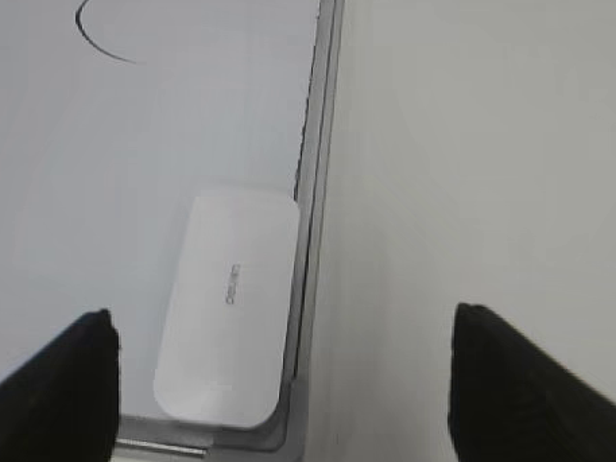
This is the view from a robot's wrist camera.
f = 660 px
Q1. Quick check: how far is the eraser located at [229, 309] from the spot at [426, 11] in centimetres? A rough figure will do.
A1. 30 centimeters

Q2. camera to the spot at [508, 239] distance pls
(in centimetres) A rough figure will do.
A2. 41 centimeters

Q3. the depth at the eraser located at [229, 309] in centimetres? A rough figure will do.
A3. 35 centimeters

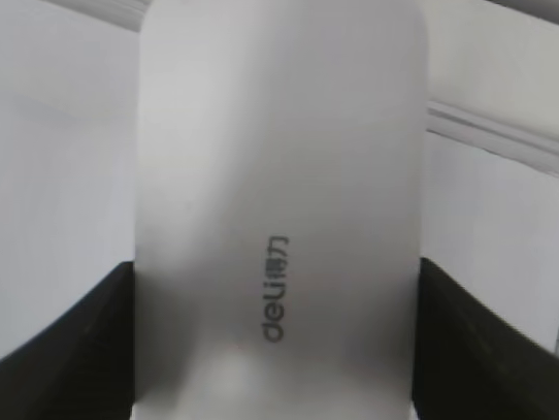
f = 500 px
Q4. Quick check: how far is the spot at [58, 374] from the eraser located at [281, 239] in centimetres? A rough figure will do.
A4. 5 centimeters

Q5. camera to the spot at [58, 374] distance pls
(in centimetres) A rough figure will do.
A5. 7 centimeters

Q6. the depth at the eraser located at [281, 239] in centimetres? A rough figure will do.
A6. 10 centimeters

